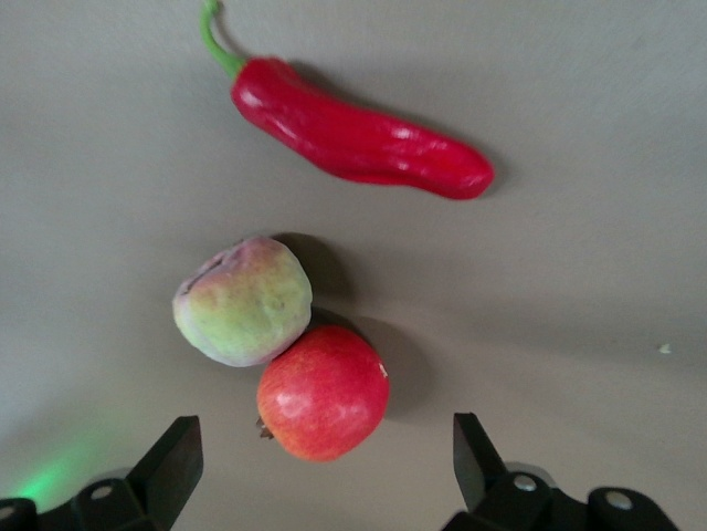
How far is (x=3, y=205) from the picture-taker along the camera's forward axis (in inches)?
13.61

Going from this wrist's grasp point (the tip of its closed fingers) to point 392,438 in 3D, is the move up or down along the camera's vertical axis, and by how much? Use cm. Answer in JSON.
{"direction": "down", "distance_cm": 6.7}

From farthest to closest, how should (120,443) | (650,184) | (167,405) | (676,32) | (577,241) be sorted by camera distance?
(120,443) > (167,405) > (577,241) > (650,184) > (676,32)

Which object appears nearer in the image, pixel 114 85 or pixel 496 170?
pixel 496 170

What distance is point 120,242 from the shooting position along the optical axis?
323 millimetres

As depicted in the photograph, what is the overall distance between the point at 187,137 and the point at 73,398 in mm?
327

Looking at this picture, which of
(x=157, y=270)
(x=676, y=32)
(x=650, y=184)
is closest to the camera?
(x=676, y=32)

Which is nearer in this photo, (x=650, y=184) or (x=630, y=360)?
(x=650, y=184)

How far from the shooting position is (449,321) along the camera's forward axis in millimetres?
262

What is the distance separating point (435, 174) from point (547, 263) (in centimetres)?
8.3

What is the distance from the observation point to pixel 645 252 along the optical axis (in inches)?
8.34

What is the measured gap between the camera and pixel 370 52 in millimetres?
215

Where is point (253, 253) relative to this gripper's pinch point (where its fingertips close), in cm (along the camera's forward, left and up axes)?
(7.3, 4.6, 6.7)

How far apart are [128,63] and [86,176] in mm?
94

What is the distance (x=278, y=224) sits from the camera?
10.73 inches

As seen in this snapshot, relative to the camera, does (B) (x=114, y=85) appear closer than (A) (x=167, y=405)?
Yes

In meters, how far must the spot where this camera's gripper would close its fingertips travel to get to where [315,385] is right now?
0.072

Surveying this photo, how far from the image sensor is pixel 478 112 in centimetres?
21.1

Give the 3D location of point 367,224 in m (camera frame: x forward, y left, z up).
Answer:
(0.254, -0.007, 0.026)

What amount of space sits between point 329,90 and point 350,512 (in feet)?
1.101

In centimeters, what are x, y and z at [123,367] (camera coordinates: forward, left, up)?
(38.6, 21.2, -9.1)

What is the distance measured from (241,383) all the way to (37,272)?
206mm

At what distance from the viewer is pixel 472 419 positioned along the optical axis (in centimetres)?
14.1

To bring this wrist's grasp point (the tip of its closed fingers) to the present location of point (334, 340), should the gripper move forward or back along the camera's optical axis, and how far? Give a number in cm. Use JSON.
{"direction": "forward", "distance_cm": 8.9}

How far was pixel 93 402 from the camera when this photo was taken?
0.424 m

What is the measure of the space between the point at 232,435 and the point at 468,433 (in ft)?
0.980

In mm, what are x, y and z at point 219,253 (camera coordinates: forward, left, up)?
(271, 87, 8)
